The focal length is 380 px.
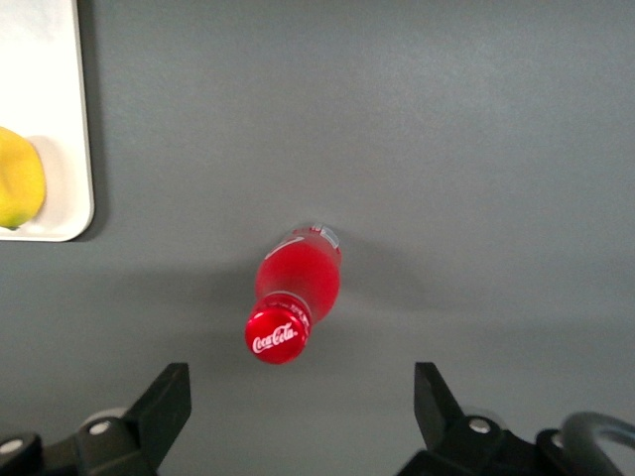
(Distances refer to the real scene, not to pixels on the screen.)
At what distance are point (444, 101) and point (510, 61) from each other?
5.9cm

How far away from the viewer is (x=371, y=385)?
0.351m

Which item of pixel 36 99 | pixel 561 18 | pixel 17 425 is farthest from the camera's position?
pixel 17 425

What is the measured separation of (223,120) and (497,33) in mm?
232

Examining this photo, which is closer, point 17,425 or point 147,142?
point 147,142

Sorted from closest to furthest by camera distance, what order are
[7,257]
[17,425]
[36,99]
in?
[36,99] < [7,257] < [17,425]

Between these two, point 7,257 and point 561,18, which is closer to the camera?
point 561,18

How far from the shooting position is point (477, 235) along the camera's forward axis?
326 mm

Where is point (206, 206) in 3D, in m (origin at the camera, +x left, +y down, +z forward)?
(0.100, -0.028, 0.331)

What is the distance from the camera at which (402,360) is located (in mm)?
346

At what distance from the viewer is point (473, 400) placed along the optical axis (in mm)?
350

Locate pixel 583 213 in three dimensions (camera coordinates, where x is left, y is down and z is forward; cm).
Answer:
(-22.1, -2.1, 32.0)

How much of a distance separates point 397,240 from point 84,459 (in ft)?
0.908

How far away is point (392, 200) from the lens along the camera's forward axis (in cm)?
32.5

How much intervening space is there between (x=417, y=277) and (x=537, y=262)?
104 millimetres

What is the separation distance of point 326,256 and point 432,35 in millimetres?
203

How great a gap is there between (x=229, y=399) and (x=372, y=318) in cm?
15.5

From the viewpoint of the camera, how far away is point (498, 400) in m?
0.349

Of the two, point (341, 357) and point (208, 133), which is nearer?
point (208, 133)

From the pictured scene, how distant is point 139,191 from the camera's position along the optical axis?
0.331 metres

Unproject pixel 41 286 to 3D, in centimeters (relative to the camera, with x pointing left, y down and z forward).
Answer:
(25.9, 4.4, 34.9)

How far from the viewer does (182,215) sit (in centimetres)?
33.3

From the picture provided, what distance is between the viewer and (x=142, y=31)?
311mm
